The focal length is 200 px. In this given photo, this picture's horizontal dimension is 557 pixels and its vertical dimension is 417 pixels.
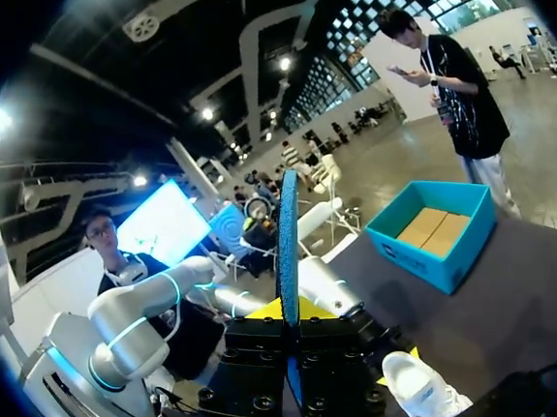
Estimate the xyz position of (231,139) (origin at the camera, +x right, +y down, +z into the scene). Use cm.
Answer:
(-173.6, -250.0, 698.2)

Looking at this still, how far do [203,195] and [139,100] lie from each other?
12.174 feet

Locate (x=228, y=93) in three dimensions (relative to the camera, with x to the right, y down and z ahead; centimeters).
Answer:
(-169.7, -379.1, 579.9)

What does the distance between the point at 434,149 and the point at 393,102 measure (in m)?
3.559

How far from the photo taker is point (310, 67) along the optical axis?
6.253 meters

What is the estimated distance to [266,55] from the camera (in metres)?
5.018

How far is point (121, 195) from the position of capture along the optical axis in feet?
17.140

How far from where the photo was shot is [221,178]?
22.908ft

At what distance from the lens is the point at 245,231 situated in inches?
110.44

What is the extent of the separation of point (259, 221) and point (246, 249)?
0.688m

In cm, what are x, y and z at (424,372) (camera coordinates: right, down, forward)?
(26.1, 29.4, 20.4)

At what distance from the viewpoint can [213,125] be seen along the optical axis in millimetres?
6565

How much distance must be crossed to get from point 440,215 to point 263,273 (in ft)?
10.330

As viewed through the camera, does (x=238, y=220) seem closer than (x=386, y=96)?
Yes

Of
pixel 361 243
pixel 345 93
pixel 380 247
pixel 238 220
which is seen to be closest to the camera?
pixel 380 247

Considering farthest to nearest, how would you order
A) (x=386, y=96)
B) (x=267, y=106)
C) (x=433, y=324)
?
(x=267, y=106), (x=386, y=96), (x=433, y=324)

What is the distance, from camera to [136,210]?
1.556m

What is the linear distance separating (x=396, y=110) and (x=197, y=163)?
693.6cm

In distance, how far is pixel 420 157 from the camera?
2.843 meters

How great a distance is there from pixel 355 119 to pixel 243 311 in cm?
756.0

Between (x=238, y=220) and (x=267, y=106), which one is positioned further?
(x=267, y=106)

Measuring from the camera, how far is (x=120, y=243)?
56.65 inches
